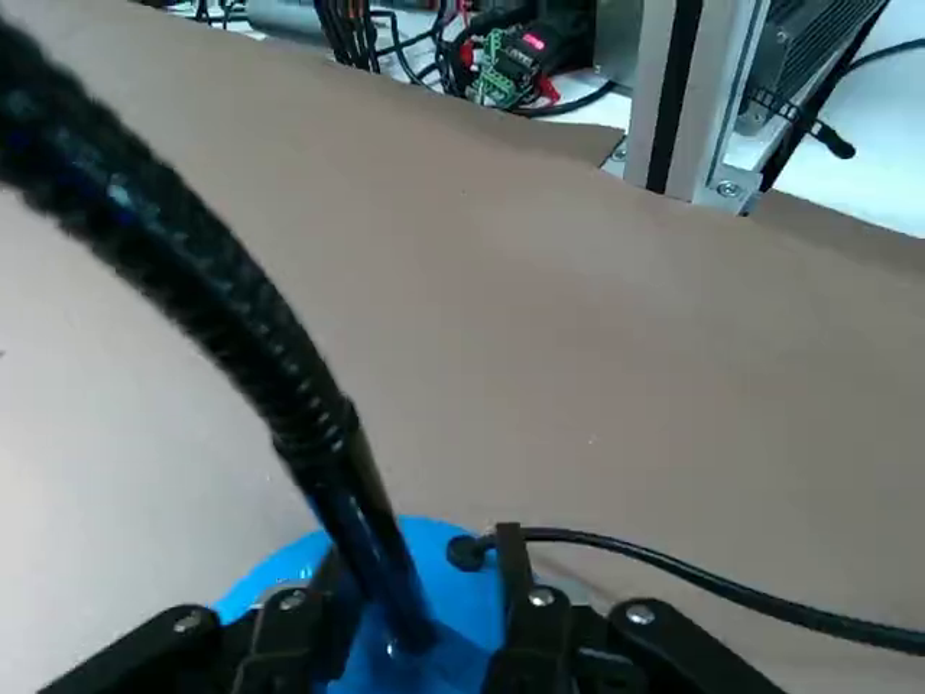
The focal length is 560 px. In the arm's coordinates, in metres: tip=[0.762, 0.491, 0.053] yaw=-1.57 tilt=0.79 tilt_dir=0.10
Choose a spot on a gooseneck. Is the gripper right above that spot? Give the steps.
Gooseneck: pixel (218, 333)
Where the gripper would land: (436, 551)
Error right in the image ≈ -0.003 m
Error up in the image ≈ -0.020 m (measured in the arm's xy plane; from this camera angle, the point appears above the landing spot)
Image right, in the arm's axes = (cos(yaw), sin(yaw)) = (cos(-1.57), sin(-1.57)) = (0.001, -1.000)
Image up, in the arm's axes = (-sin(yaw), cos(yaw)) = (1.000, 0.001)
Move = error right × image right + error up × image up = -0.003 × (0.001, -1.000) + (-0.020) × (1.000, 0.001) = (-0.020, 0.003) m
Goal = tip + move = (0.762, 0.491) + (-0.020, 0.003) = (0.742, 0.494) m
Distance to move = √((-0.020)² + 0.003²) = 0.02022 m
Lined up (within 0.02 m)? 0.02022 ≥ 0.02, so no
